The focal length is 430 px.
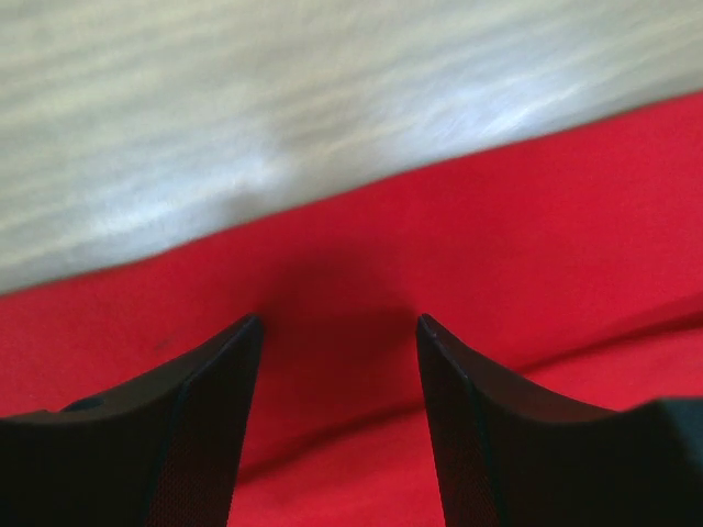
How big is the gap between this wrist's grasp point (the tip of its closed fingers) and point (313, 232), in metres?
0.03

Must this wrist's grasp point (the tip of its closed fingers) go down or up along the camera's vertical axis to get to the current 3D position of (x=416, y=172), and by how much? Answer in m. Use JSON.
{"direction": "up", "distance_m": 0.052}

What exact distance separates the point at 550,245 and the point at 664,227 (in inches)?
1.70

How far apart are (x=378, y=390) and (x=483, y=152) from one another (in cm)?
9.5

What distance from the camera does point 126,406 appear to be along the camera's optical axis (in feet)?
0.24

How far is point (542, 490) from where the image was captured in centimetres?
5.6

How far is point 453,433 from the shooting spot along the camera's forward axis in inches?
3.68

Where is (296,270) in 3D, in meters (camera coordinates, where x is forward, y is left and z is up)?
(0.153, 0.021, -0.001)

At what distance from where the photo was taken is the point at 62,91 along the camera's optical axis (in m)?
0.13

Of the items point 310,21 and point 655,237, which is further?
point 655,237

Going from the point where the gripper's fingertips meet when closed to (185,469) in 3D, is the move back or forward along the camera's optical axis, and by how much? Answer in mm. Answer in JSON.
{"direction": "back", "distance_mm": 66}

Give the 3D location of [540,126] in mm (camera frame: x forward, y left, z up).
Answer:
(150, -66, 50)

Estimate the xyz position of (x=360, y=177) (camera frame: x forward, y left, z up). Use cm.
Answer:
(14.9, -0.2, 3.2)

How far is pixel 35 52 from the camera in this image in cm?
13.1

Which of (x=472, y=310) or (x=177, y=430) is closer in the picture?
(x=177, y=430)

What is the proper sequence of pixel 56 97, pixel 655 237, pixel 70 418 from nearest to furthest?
pixel 70 418 → pixel 56 97 → pixel 655 237

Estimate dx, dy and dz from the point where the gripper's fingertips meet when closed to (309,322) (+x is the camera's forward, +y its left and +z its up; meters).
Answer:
(0.008, 0.010, -0.001)

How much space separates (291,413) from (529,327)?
0.10m

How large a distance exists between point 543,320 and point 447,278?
0.136 feet

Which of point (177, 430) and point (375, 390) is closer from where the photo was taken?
point (177, 430)

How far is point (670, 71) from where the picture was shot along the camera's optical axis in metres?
0.15

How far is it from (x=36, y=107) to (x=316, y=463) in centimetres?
15.7

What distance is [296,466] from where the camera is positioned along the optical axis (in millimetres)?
165

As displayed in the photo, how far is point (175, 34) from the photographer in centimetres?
13.3

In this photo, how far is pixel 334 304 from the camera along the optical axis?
0.512 feet

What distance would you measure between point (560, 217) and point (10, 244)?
0.628 feet

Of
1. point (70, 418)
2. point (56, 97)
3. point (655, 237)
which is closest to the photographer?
point (70, 418)
